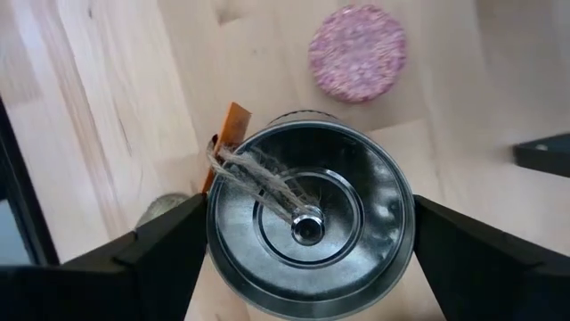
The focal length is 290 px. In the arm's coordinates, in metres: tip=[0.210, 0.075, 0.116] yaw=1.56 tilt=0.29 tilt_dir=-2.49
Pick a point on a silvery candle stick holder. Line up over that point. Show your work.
Silvery candle stick holder: at (306, 226)
Going straight down, the gripper lands at: (311, 208)
Gap right in the picture ≈ -0.001 m
Gap up in the picture ≈ -0.004 m
Picture right, in the arm's axes = (cos(yaw), sin(yaw)) = (cos(1.56), sin(1.56)) = (0.011, 1.000)
Picture up, in the arm's axes = (-sin(yaw), cos(yaw)) = (-1.000, 0.011)
Move = gap right · picture right + gap up · picture up = -0.001 · (0.011, 1.000) + (-0.004) · (-1.000, 0.011) = (0.004, -0.001) m
Target = tip + move = (0.210, 0.075) + (0.004, -0.001) = (0.214, 0.074) m
Distance to move = √(0.004² + (-0.001)²) = 0.004 m
Lined up before the move (within 0.02 m)? 0.004 < 0.02, so yes
